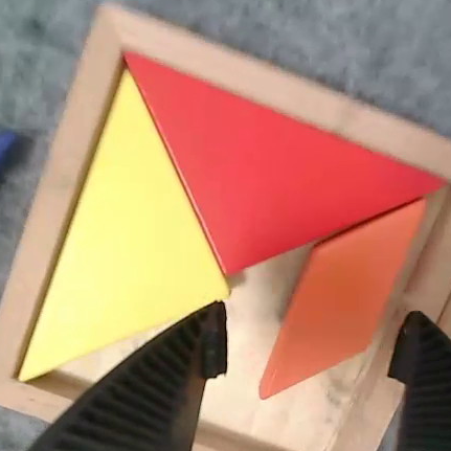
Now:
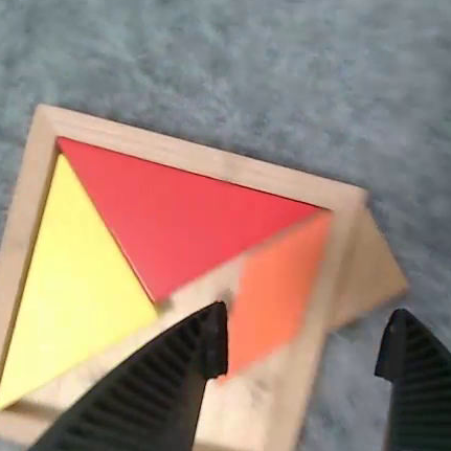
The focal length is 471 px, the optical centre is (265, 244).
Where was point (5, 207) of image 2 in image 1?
[47, 132]
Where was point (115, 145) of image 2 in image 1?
[198, 69]
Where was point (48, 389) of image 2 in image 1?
[86, 362]
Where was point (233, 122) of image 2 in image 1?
[346, 57]
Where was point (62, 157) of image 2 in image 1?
[127, 76]
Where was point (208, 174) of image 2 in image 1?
[309, 119]
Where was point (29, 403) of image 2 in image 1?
[62, 375]
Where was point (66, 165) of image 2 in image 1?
[132, 88]
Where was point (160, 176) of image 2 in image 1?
[251, 116]
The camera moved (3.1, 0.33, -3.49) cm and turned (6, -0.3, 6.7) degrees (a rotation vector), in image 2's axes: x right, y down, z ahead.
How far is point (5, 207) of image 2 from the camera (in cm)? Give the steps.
Same point in image 1: (47, 132)
Lens distortion: small
Without the rotation = (47, 132) rotated by (-6, 0.3, -6.7) degrees = (45, 208)
Disparity in x = 45 - 5 = 40 px
Pixels from centre = 45 - 265 = -220 px
Depth = (focal length * move right - pixels from centre * move ahead) / disparity = (471 * 3.1 - (-220) * (-3.49)) / 40 = (1460.1 - 767.8) / 40 = 692.3 / 40 = 17.3 cm
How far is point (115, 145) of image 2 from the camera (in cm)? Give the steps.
Same point in image 1: (198, 69)
Lens distortion: small
Without the rotation = (198, 69) rotated by (-6, 0.3, -6.7) degrees = (186, 132)
Disparity in x = 186 - 115 = 71 px
Pixels from centre = 186 - 265 = -79 px
Depth = (focal length * move right - pixels from centre * move ahead) / disparity = (471 * 3.1 - (-79) * (-3.49)) / 71 = (1460.1 - 275.71) / 71 = 1184.39 / 71 = 16.7 cm
